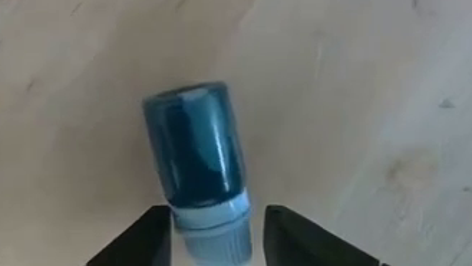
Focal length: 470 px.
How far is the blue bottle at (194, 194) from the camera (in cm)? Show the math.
Real size ~ 1.8 cm
Edges: (166, 201), (246, 184)
Size in pixels = sqrt((246 - 166)**2 + (201 - 184)**2) = 82 px
Distance from the camera = focal length * real size / size in pixels = 470 * 1.8 / 82 = 10.3 cm
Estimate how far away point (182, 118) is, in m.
0.096
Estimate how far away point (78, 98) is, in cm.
10.8
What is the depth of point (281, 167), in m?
0.114
